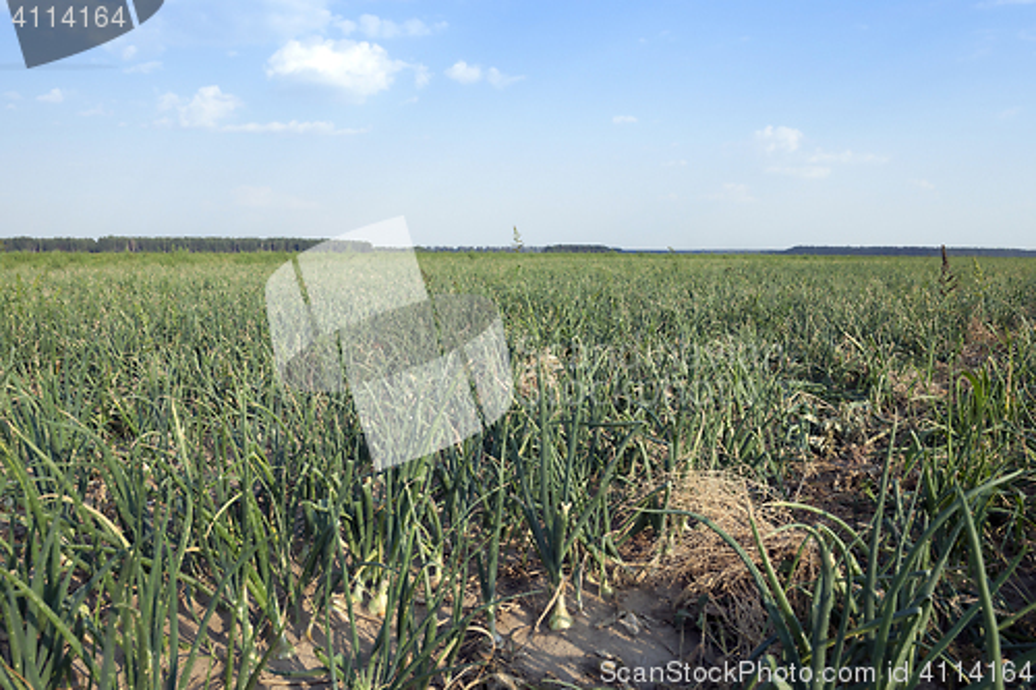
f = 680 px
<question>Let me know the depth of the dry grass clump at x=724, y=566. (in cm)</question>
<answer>140.8 centimeters</answer>
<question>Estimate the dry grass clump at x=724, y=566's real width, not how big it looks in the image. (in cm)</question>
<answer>38.0 centimeters</answer>
